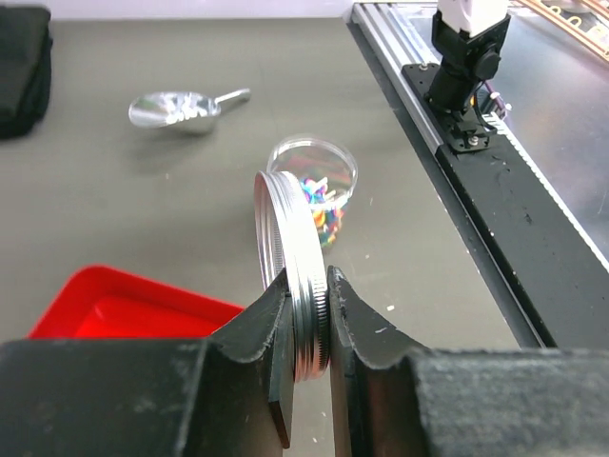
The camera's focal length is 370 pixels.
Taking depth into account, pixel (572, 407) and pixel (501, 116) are 64.5 centimeters apart.
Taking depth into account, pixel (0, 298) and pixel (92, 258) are 8.1 centimeters apart.
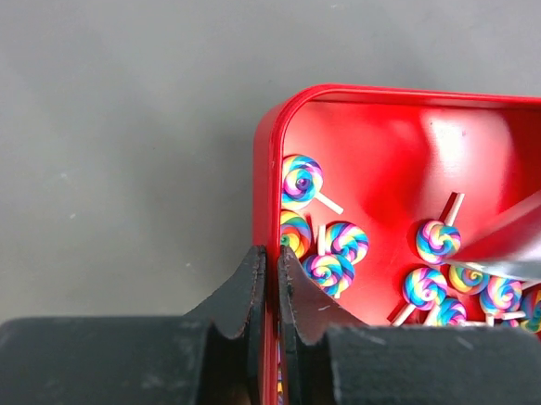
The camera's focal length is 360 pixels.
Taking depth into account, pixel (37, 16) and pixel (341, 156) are 19.8 centimeters apart.
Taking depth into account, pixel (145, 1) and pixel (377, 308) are 23.6 centimeters apart.
